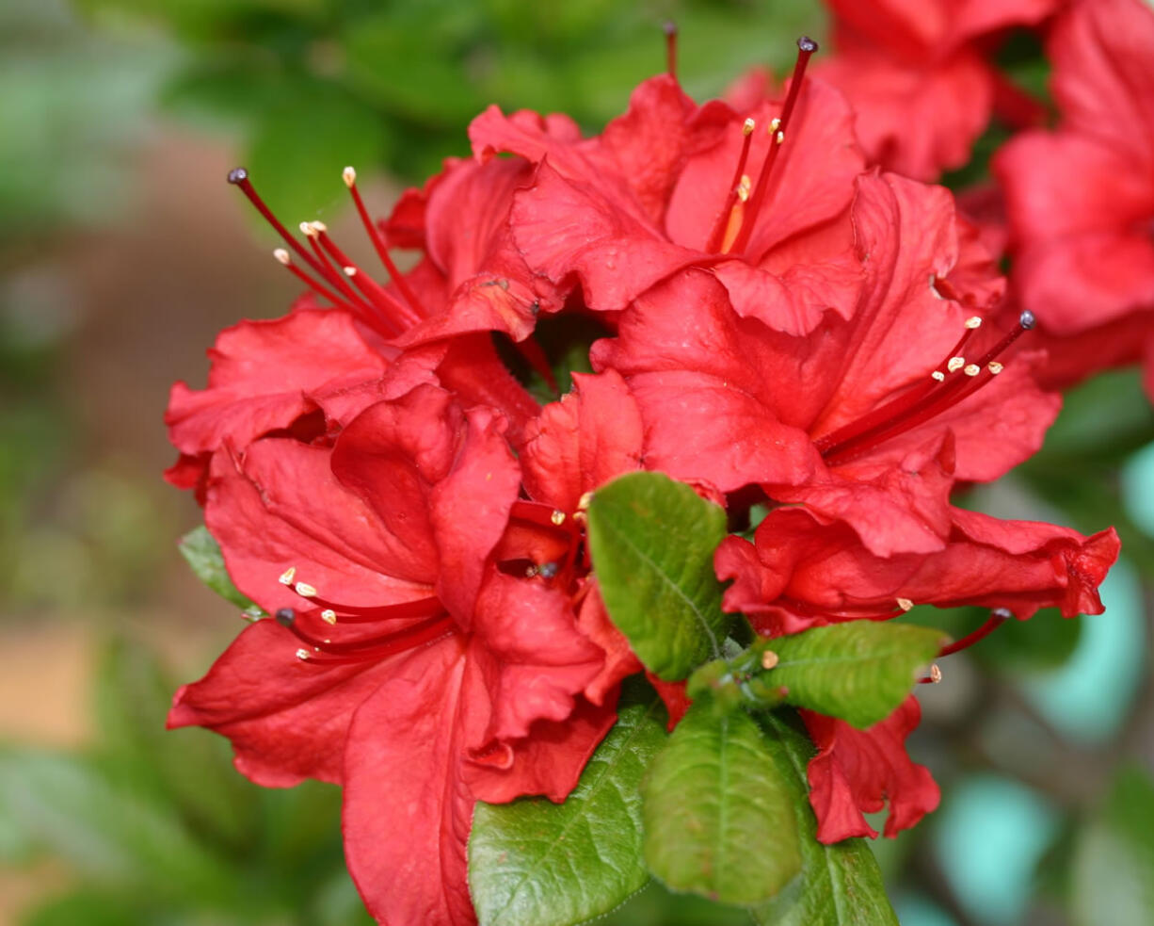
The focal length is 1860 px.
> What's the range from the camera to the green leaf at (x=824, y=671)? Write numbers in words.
Seven inches.
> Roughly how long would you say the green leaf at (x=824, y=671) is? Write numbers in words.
One inch.
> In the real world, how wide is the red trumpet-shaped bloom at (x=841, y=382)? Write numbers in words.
Two inches.
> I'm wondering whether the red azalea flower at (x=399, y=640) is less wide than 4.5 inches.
Yes.
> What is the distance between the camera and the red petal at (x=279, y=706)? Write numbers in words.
Eight inches.
